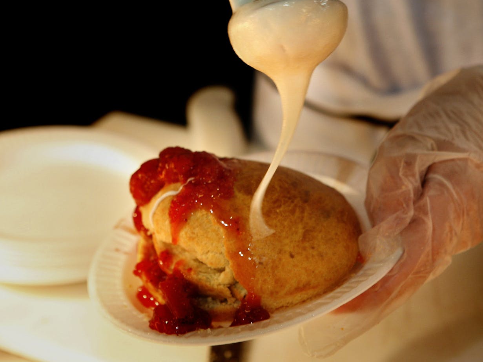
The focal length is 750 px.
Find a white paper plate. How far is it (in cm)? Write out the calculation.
Pixel: (134, 315)
Endpoints: (99, 306), (367, 226)
Span in the image = sqrt((367 - 99)^2 + (306 - 226)^2) = 280 px
Real span: about 14.5 cm
Distance = focal length * real span / span in the image = 750 * 14.5 / 280 = 38.8 cm
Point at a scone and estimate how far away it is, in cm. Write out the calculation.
Pixel: (224, 243)
Endpoints: (138, 231), (356, 248)
Span in the image = sqrt((356 - 138)^2 + (248 - 231)^2) = 219 px
Real span: about 11.1 cm
Distance = focal length * real span / span in the image = 750 * 11.1 / 219 = 38.0 cm
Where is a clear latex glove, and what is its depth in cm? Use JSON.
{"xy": [438, 189], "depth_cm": 40.1}
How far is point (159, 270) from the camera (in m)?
0.395
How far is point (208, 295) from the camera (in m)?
0.383
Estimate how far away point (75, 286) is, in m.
0.435
